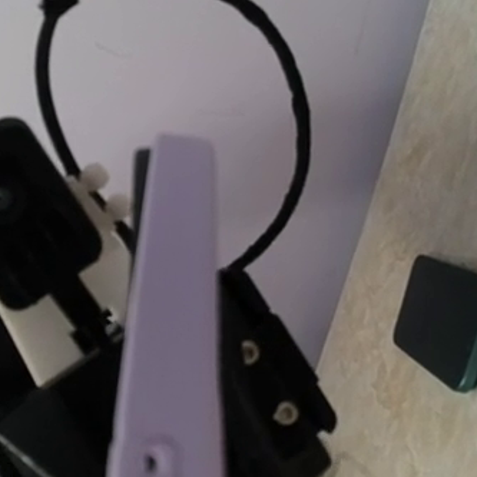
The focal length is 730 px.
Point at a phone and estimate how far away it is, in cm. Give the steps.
Position in the image: (168, 404)
Opposite edges: (118, 377), (220, 376)
Size in the image = sqrt((220 - 118)**2 + (377 - 376)**2) = 102 px
Real size ~ 1.2 cm
Depth = focal length * real size / size in the image = 730 * 1.2 / 102 = 8.6 cm
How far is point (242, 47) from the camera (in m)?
0.72
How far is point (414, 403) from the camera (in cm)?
49.4
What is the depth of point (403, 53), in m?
0.71
